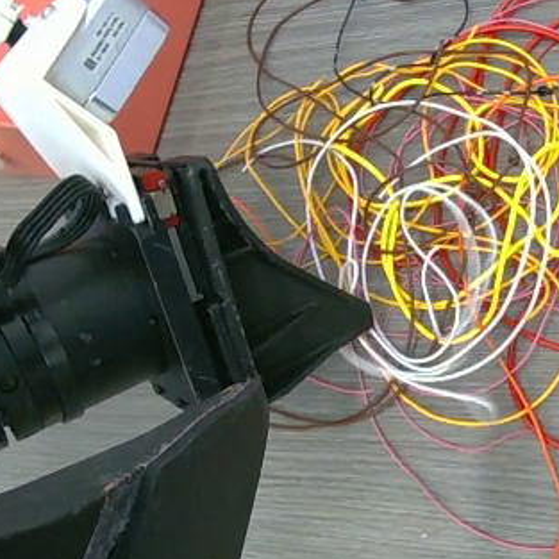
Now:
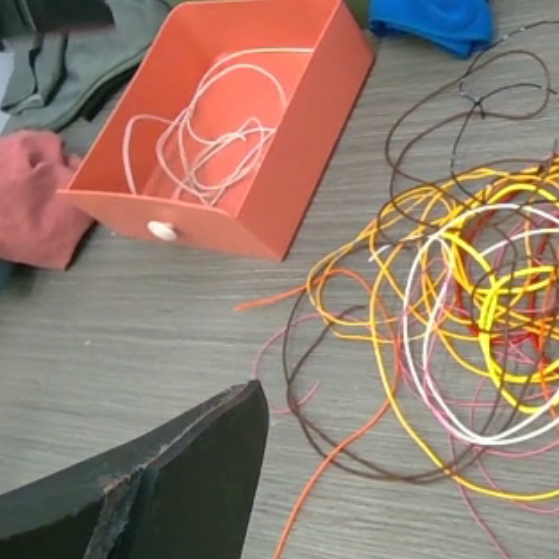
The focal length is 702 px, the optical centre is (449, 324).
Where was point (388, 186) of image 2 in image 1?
[256, 88]
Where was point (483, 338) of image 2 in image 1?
[386, 260]
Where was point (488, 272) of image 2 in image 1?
[383, 183]
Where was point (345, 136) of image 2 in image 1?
[200, 29]
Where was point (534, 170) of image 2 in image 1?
[428, 60]
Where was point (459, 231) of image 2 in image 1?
[348, 140]
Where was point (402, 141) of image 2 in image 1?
[266, 32]
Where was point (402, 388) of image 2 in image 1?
hidden
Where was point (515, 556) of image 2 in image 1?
[444, 499]
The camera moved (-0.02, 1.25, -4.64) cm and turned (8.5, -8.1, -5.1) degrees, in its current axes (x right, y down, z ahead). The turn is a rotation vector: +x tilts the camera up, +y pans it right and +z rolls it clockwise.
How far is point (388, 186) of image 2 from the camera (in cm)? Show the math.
Same point in image 1: (256, 88)
Lens distortion: small
With the camera's turn undone = (256, 88) rotated by (-8.5, 8.1, 5.1) degrees = (380, 193)
Shift in x = 380 - 388 = -8 px, too small to triangulate
Estimated depth: about 49.0 cm
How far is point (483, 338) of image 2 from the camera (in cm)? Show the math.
Same point in image 1: (386, 260)
Lens distortion: small
With the camera's turn undone = (386, 260) rotated by (-8.5, 8.1, 5.1) degrees = (487, 364)
Shift in y = 364 - 338 = 26 px
Pixels from centre = 364 - 324 = 40 px
Depth = (focal length * move down - pixels from centre * move ahead) / shift = (702 * 1.25 - 40 * (-4.64)) / 26 = (877.5 - (-185.6)) / 26 = 1063.1 / 26 = 40.9 cm
